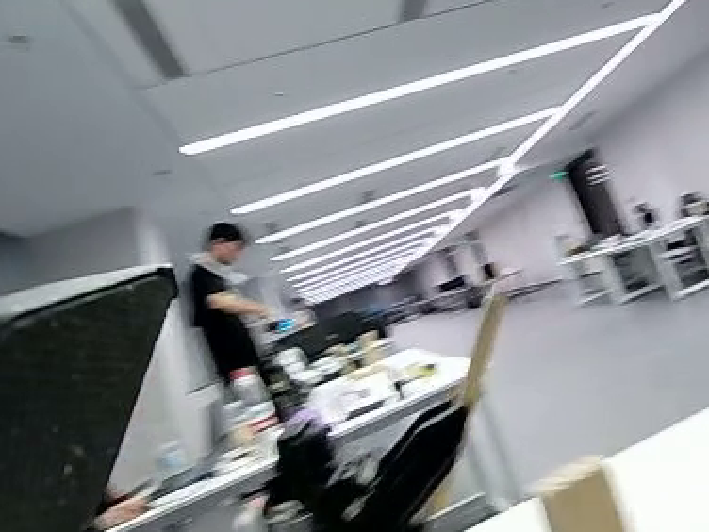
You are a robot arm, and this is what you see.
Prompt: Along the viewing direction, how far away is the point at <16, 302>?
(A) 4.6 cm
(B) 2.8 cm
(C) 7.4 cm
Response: (C)

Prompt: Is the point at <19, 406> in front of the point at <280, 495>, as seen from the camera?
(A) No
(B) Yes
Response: (B)

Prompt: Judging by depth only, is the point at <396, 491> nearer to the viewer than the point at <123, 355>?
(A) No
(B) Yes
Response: (A)

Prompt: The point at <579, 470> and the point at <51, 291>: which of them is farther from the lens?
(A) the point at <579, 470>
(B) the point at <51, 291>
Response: (A)

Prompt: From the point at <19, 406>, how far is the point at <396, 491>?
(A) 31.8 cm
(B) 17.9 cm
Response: (A)

